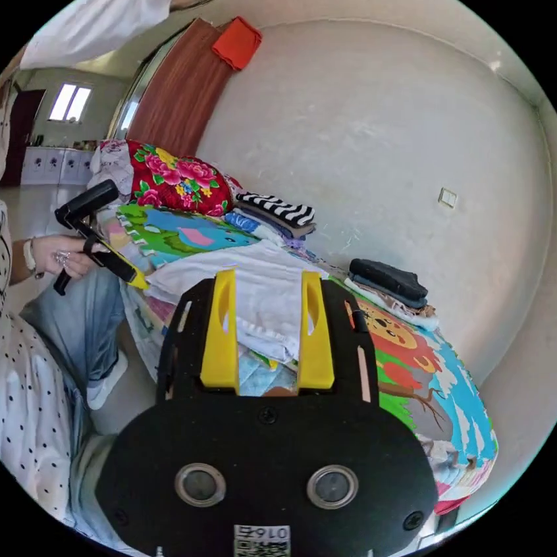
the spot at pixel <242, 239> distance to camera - 1043 mm
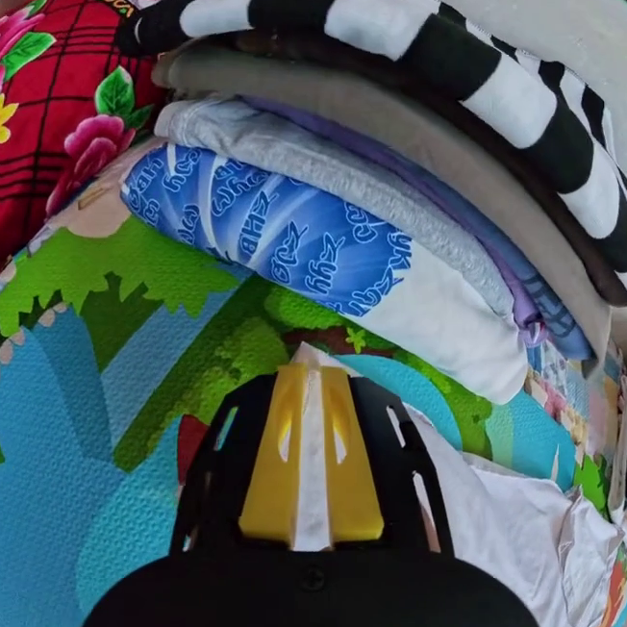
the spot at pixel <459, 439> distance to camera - 241 mm
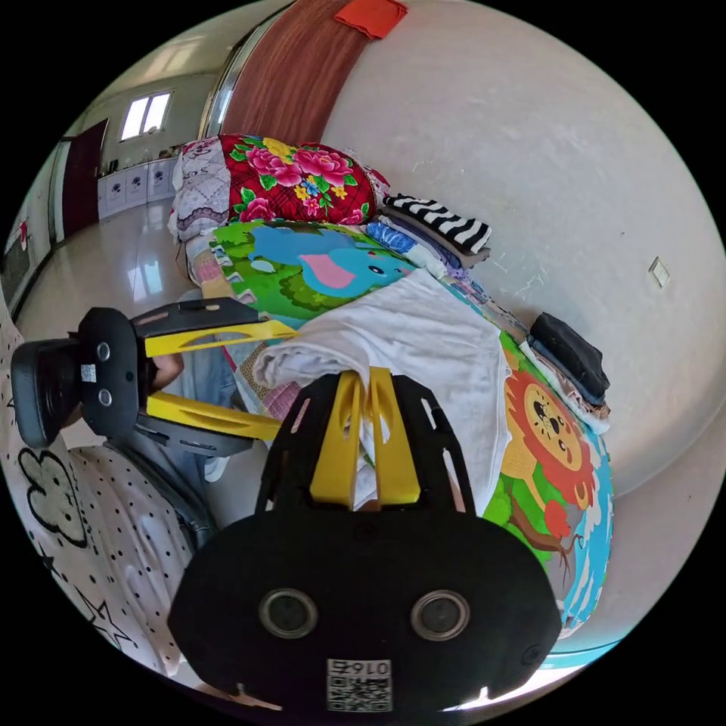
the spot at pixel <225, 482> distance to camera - 729 mm
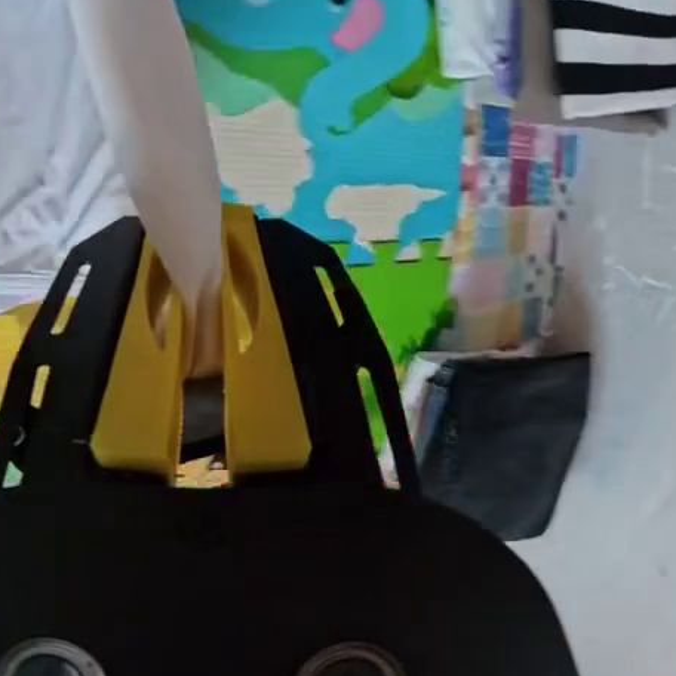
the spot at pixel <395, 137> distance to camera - 590 mm
